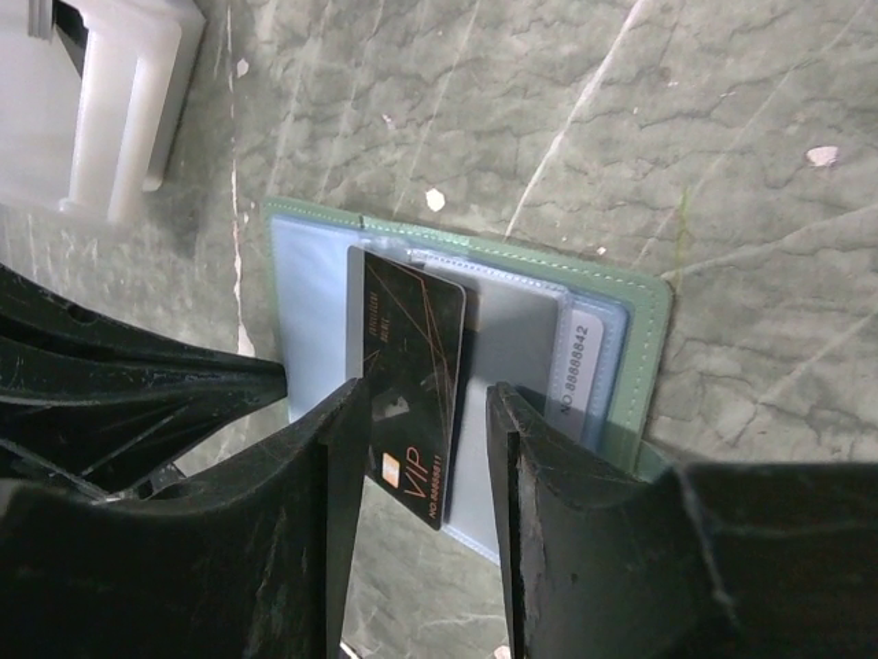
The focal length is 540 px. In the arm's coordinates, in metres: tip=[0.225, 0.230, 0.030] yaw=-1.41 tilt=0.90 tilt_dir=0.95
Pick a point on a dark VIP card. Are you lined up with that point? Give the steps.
Dark VIP card: at (413, 309)
Going straight down, the gripper lands at: (480, 368)
Gap right in the image ≈ -0.023 m
Gap up in the image ≈ 0.015 m
Image right, in the arm's axes = (cos(yaw), sin(yaw)) = (cos(-1.41), sin(-1.41)) = (0.160, -0.987)
Image up, in the arm's axes = (-sin(yaw), cos(yaw)) = (0.987, 0.160)
Move = gap right × image right + gap up × image up = -0.023 × (0.160, -0.987) + 0.015 × (0.987, 0.160) = (0.011, 0.025) m
Target = tip + move = (0.225, 0.230) + (0.011, 0.025) = (0.236, 0.255) m
Distance to move = √(0.011² + 0.025²) = 0.027 m
Lined up (within 0.02 m)? 0.027 ≥ 0.02, so no
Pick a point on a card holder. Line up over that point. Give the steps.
Card holder: at (565, 328)
Going straight down, the gripper lands at: (480, 368)
Gap right in the image ≈ 0.026 m
Gap up in the image ≈ 0.017 m
Image right, in the arm's axes = (cos(yaw), sin(yaw)) = (cos(-1.41), sin(-1.41)) = (0.160, -0.987)
Image up, in the arm's axes = (-sin(yaw), cos(yaw)) = (0.987, 0.160)
Move = gap right × image right + gap up × image up = 0.026 × (0.160, -0.987) + 0.017 × (0.987, 0.160) = (0.021, -0.023) m
Target = tip + move = (0.225, 0.230) + (0.021, -0.023) = (0.246, 0.207) m
Distance to move = √(0.021² + (-0.023)²) = 0.031 m
Lined up before moving (within 0.02 m)? 0.031 ≥ 0.02, so no
